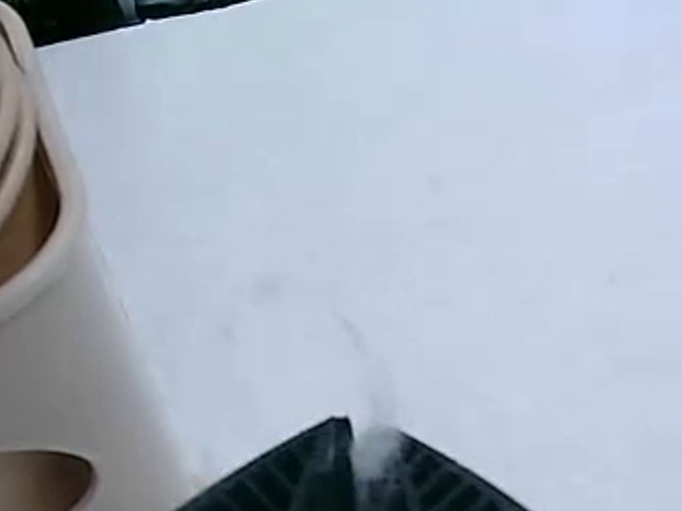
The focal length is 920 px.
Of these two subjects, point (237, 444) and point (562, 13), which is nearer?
point (237, 444)

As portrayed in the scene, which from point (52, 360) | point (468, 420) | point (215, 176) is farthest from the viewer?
point (215, 176)

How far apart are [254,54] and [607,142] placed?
0.152 meters

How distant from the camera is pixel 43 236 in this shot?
11.9 cm

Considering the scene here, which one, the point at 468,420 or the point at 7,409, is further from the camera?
the point at 468,420

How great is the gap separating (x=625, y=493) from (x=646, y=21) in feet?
0.719

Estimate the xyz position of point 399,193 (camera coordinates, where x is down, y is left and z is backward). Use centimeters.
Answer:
(-2.3, -2.1, -33.7)

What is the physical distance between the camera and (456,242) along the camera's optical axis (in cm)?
31.9

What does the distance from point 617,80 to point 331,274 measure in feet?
0.476

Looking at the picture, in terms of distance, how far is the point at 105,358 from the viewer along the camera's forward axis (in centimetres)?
13.1

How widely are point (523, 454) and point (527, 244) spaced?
0.081m

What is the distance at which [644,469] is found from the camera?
25.6cm

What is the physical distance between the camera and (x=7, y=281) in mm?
115

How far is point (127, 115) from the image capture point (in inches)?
14.91

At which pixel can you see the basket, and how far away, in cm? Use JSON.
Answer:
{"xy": [23, 395], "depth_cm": 12.2}

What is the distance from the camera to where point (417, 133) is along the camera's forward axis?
35.7 cm

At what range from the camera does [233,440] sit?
0.276 meters

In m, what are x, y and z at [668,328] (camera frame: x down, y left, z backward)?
(0.023, -0.103, -0.286)
